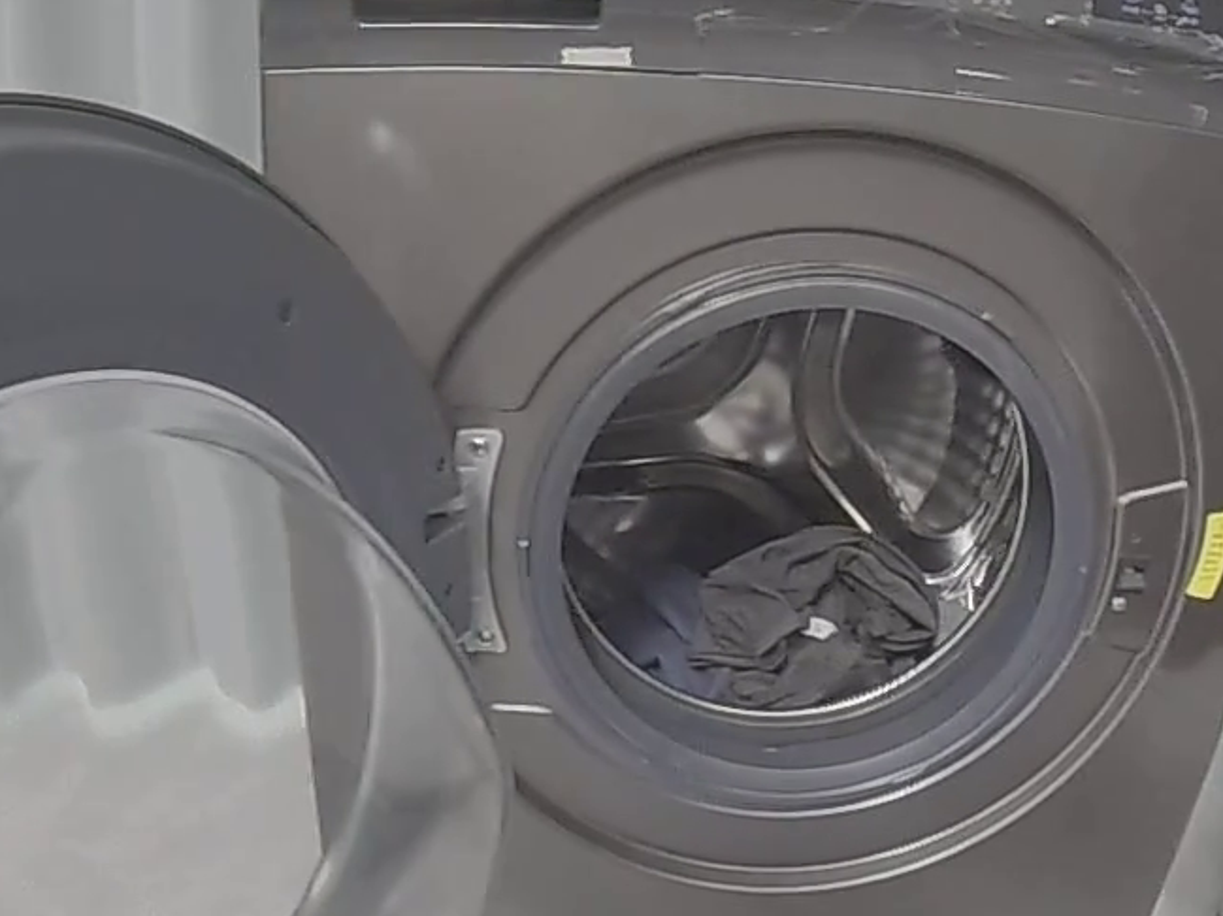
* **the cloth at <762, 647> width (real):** 0.184 meters
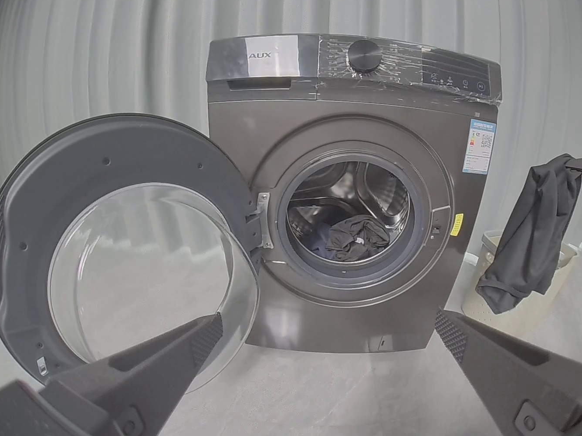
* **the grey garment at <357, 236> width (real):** 0.190 meters
